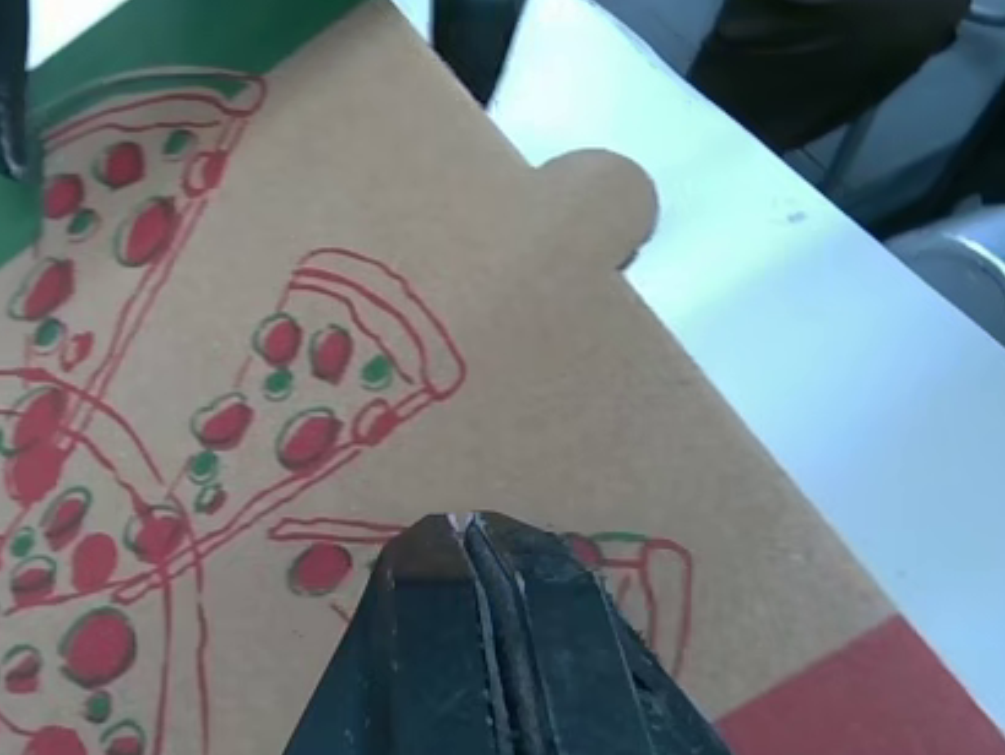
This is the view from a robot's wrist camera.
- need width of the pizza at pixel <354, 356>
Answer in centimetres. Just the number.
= 3.7
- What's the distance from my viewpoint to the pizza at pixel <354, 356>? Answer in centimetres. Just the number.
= 12.6
